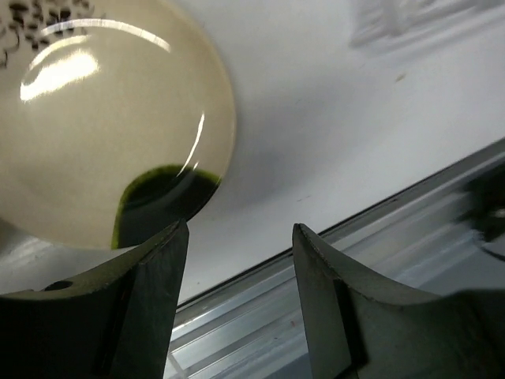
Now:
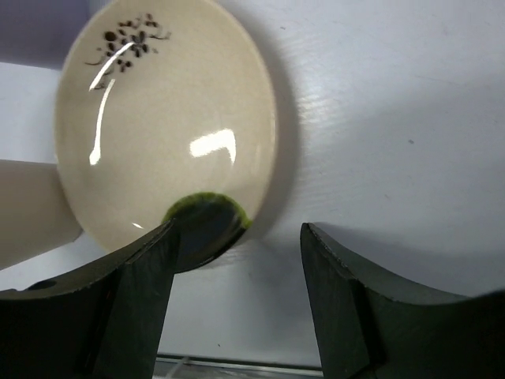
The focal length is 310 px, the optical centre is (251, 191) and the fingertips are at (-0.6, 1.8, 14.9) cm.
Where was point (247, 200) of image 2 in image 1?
[216, 165]
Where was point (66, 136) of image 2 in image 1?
out of view
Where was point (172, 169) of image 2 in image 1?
[124, 150]
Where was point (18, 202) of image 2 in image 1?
out of view
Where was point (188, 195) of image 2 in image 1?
[146, 171]
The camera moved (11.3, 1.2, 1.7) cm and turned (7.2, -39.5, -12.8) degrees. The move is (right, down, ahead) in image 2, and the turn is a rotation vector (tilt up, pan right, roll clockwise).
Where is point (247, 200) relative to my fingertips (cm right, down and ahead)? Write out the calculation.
Same point in image 1: (216, 165)
Lens distortion: small
Corrected for the turn = (216, 165) rotated by (-7.2, 39.5, 12.8) degrees = (454, 224)
Disparity in x = 454 - 247 = 207 px
Pixels from centre = 454 - 251 = 203 px
Depth = (focal length × move right - pixels from centre × move ahead) / disparity = (310 × 11.3 - 203 × 1.7) / 207 = (3503 - 345.1) / 207 = 3157.9 / 207 = 15.3 cm
Right of the camera = (x - centre x) × depth / focal length = (247 - 251) × 15.3 / 310 = -0.2 cm
Down from the camera = (y - centre y) × depth / focal length = (200 - 191) × 15.3 / 310 = 0.4 cm
Offset = (right, down, depth) - fingertips = (-0.2, 0.4, 15.3) - (-0.6, 1.8, 14.9) = (0.4, -1.4, 0.4) cm
Would closing now pinch that exact spot? maybe
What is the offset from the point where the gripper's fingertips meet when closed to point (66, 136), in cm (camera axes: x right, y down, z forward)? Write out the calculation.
Same point in image 1: out of view, so can't triangulate
Depth by eye ≈ 20.1 cm
Right of the camera = (x - centre x) × depth / focal length = (66 - 251) × 20.1 / 310 = -12.0 cm
Down from the camera = (y - centre y) × depth / focal length = (136 - 191) × 20.1 / 310 = -3.6 cm
Offset = (right, down, depth) - fingertips = (-12.0, -3.6, 20.1) - (-0.6, 1.8, 14.9) = (-11.4, -5.4, 5.2) cm
Would closing now pinch that exact spot? no
